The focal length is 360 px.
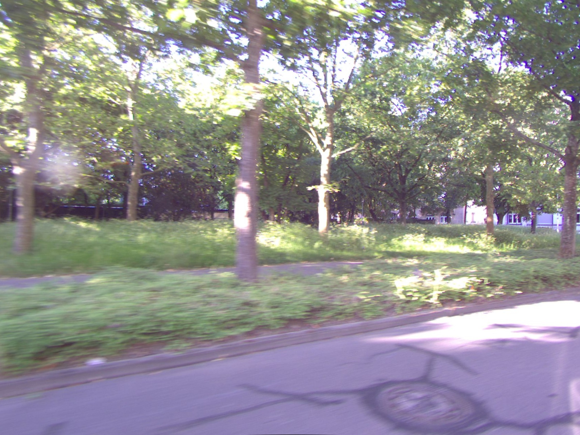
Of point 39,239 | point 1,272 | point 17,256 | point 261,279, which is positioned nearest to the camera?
point 261,279

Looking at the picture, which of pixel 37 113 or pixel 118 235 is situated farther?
pixel 118 235

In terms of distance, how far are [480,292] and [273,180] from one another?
13792 millimetres

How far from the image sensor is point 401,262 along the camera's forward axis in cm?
815

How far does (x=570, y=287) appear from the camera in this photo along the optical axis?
28.4ft

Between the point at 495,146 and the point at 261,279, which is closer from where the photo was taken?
the point at 261,279

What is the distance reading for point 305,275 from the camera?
7427 mm

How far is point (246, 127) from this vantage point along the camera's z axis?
19.7 feet

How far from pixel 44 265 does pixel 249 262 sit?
17.1 feet

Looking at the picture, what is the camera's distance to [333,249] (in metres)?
12.8

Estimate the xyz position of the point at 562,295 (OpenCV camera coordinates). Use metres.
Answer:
(6.12, 1.69, 7.91)

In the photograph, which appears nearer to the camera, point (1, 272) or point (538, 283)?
point (1, 272)

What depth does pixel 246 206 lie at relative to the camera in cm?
598

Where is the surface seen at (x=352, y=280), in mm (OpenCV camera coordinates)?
(1233, 1200, 7043)

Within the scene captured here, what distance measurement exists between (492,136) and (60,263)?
1377cm

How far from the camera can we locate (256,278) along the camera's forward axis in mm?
6343

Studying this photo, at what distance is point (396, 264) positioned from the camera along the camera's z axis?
7.89 metres

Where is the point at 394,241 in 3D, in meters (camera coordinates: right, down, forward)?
(4.47, 1.00, 15.15)

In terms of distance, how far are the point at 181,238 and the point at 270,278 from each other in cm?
610

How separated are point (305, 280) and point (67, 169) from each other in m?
13.1

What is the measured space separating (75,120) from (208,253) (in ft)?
34.0

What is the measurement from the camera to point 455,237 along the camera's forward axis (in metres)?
19.0

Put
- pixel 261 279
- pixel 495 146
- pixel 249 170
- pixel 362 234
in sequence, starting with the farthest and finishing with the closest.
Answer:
pixel 362 234
pixel 495 146
pixel 261 279
pixel 249 170
